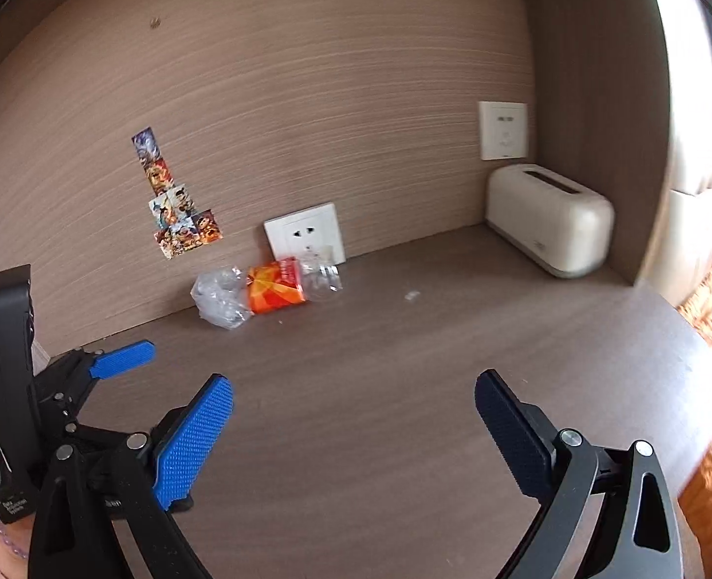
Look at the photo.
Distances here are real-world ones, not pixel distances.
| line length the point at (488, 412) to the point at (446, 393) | 13.7 centimeters |
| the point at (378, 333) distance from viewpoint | 29.1 centimeters |
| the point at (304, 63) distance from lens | 25.1 centimeters |
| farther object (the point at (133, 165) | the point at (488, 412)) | the point at (133, 165) |
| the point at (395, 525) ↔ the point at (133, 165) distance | 41.7 centimeters |
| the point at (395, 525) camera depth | 14.9 centimeters |
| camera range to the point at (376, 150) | 33.0 centimeters |
